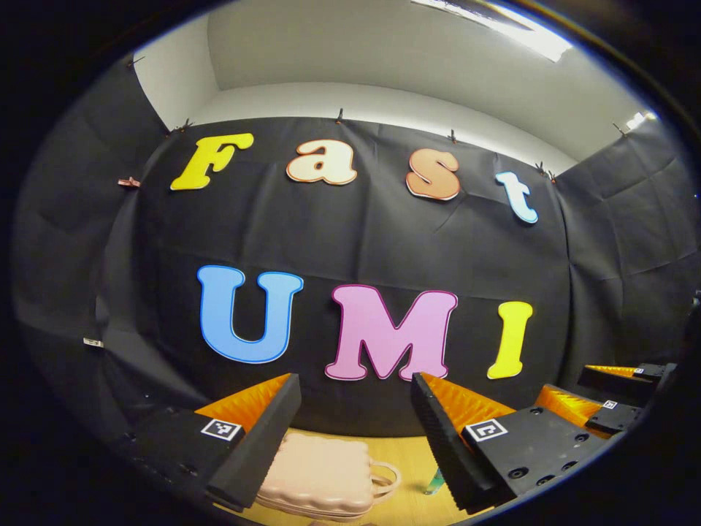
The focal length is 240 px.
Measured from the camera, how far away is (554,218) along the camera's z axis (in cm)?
70.3

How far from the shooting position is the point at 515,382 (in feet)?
1.826

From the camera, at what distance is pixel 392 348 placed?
584 mm

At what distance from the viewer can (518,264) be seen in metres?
0.641

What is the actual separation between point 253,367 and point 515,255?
3.039ft

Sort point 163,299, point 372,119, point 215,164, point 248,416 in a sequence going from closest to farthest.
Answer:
point 248,416
point 163,299
point 215,164
point 372,119

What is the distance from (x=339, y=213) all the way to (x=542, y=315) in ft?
2.617

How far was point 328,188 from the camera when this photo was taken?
0.694 metres

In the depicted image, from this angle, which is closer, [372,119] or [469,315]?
[469,315]

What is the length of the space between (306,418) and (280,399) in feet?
2.286

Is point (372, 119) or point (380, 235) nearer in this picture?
point (380, 235)

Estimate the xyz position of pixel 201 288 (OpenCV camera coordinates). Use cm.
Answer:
(-44.7, 8.6, 59.7)

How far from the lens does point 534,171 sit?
0.816 metres

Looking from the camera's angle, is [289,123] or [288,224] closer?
[288,224]

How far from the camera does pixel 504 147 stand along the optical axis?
1.237 metres

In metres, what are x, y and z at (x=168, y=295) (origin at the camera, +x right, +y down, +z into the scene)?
(-0.603, 0.117, 0.593)

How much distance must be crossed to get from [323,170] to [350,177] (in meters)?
0.094

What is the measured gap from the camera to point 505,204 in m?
0.720

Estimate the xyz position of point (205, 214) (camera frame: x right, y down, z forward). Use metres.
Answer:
(-0.473, -0.181, 0.643)

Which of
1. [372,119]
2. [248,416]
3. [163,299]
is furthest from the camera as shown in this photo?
[372,119]

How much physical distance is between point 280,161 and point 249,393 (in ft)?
2.650

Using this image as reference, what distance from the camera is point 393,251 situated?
0.648 metres

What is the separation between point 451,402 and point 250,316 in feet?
1.998
